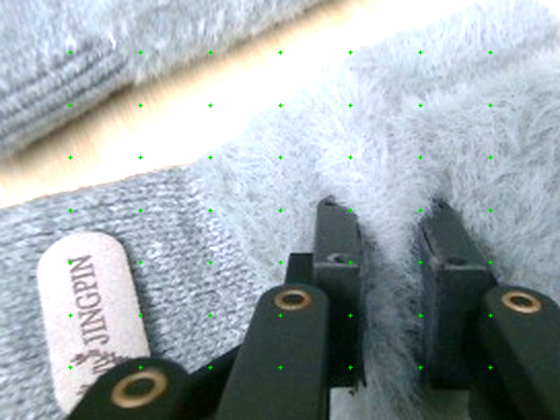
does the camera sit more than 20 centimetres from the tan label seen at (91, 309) No.
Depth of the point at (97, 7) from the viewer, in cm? 12.1 centimetres.
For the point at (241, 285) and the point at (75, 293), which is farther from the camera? The point at (75, 293).
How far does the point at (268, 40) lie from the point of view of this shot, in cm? 14.2 centimetres.
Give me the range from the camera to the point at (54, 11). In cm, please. 12.3 centimetres.
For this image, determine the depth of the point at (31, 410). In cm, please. 12.5 centimetres.
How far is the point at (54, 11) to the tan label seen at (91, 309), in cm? 8.0 centimetres.
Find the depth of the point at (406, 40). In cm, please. 11.2 centimetres.
